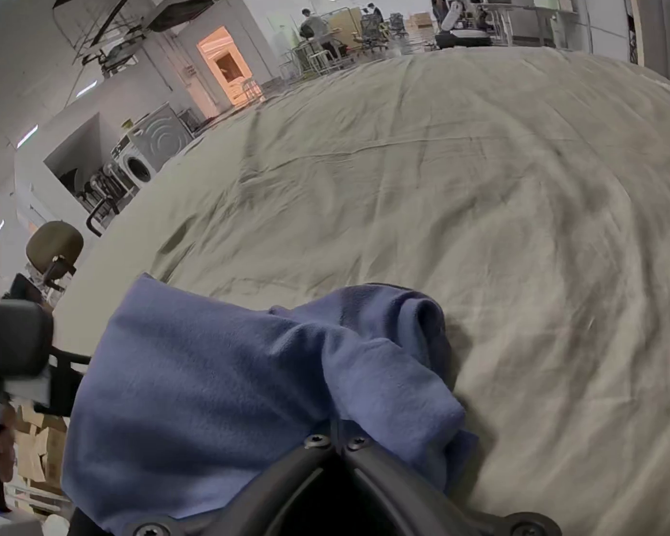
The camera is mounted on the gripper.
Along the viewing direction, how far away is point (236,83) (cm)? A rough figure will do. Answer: Roughly 589 centimeters.
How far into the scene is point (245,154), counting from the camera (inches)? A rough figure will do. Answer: Close to 17 inches.
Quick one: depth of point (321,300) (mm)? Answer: Approximately 131 millimeters.
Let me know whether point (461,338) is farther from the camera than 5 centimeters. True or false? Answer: True.
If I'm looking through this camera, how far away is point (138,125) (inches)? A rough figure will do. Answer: 74 inches from the camera.
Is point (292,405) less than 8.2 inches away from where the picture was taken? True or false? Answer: True.
